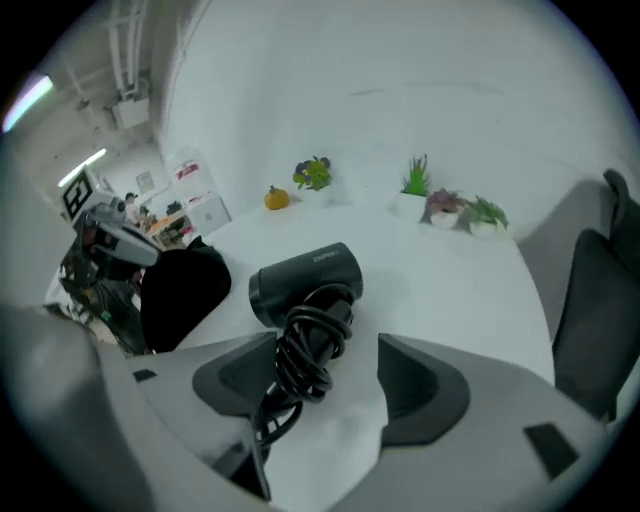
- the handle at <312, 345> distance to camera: 103 mm
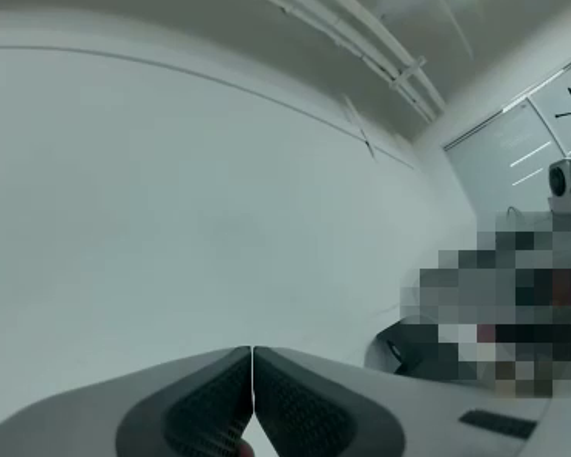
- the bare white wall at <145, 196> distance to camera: 551 mm
